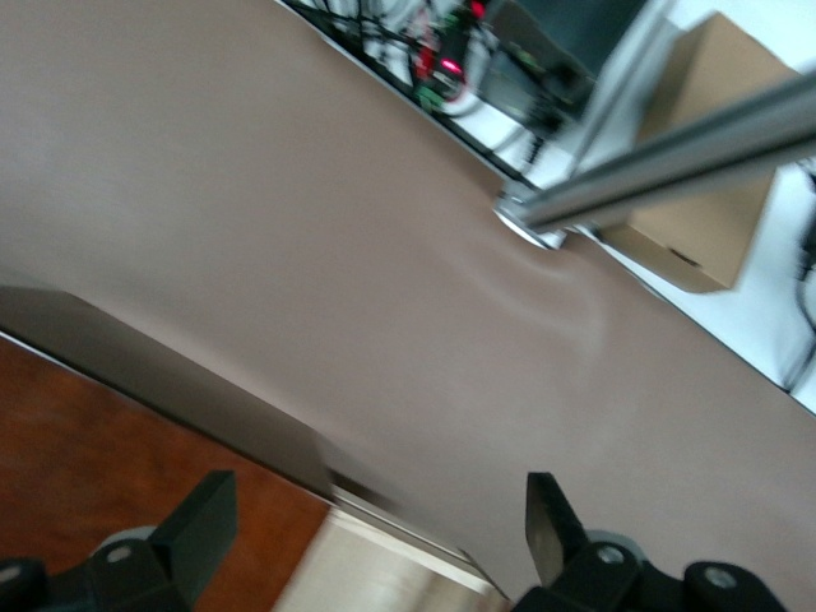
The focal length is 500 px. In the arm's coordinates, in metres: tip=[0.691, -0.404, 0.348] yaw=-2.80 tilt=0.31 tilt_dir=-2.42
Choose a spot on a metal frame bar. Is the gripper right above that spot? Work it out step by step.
Metal frame bar: at (663, 160)
Going straight down, the gripper lands at: (304, 383)
Gap right in the image ≈ 0.203 m
Gap up in the image ≈ 0.157 m
Image right, in the arm's axes = (cos(yaw), sin(yaw)) = (cos(-2.80), sin(-2.80)) = (-0.942, -0.335)
Image up, in the arm's axes = (-sin(yaw), cos(yaw)) = (0.335, -0.942)
Move = gap right × image right + gap up × image up = 0.203 × (-0.942, -0.335) + 0.157 × (0.335, -0.942) = (-0.139, -0.216) m
Goal = tip + move = (0.691, -0.404) + (-0.139, -0.216) = (0.552, -0.620) m
Length of the move = √((-0.139)² + (-0.216)²) = 0.257 m
Lined up (within 0.02 m)? 0.257 ≥ 0.02, so no
